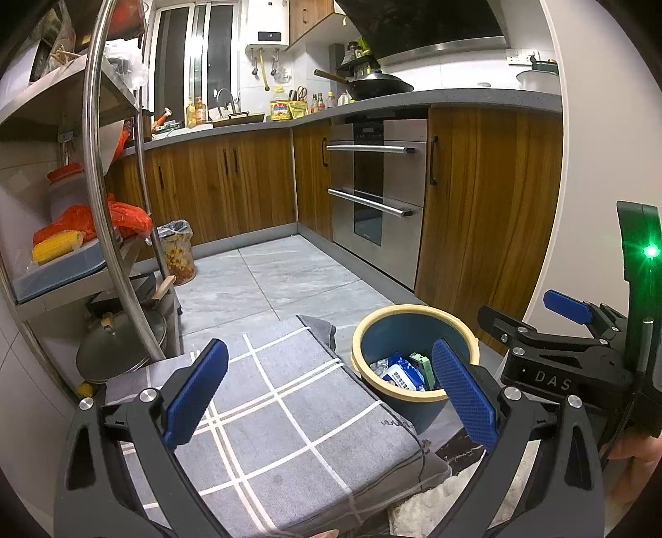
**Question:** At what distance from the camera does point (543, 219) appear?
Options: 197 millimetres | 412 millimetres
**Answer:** 412 millimetres

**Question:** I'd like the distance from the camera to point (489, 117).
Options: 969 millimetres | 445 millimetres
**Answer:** 445 millimetres

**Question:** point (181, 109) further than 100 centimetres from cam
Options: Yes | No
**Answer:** Yes

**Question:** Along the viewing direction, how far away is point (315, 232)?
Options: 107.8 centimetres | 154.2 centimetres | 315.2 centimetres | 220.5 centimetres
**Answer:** 154.2 centimetres

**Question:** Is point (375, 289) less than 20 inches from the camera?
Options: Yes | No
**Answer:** No

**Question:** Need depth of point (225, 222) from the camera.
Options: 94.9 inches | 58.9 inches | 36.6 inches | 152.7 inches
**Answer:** 58.9 inches

